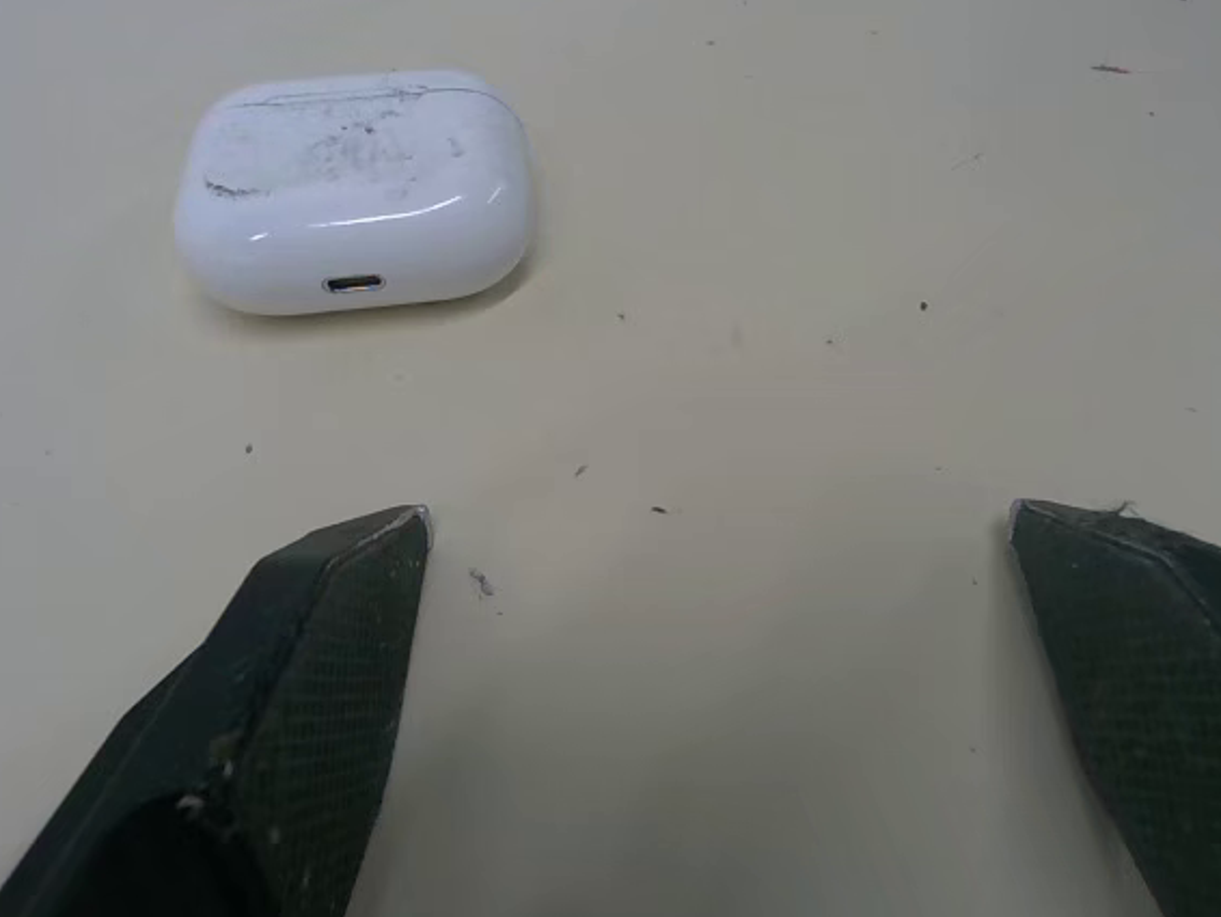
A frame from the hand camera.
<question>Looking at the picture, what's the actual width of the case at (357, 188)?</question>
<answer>Looks like 4.7 centimetres.</answer>
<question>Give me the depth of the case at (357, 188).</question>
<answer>I'd estimate 11.1 centimetres.</answer>
